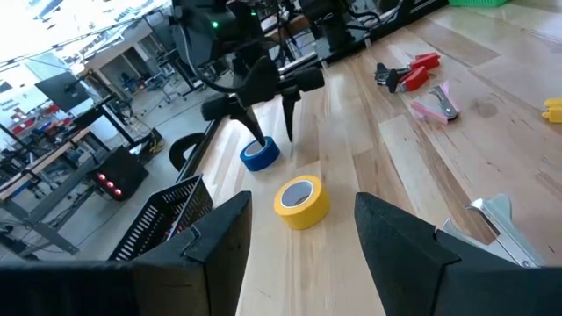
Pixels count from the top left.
Input: Distance from the jaw tips to the yellow tape roll located at (301, 205) along the approach axis? Report lengths in centimeters.
Output: 17.1 centimetres
Input: How far must the end effector move forward until its tips are level with the blue tape roll located at (258, 157)? Report lengths in centimeters.
Output: 32.6 centimetres
Input: Operator check: the blue tape roll located at (258, 157) left or right of TCP?
Output: Left
Input: Can you confirm the jaws are lined up with the yellow tape roll located at (301, 205) to within 3.8 centimetres? Write 1 for yes and 0 for no.
Output: 0
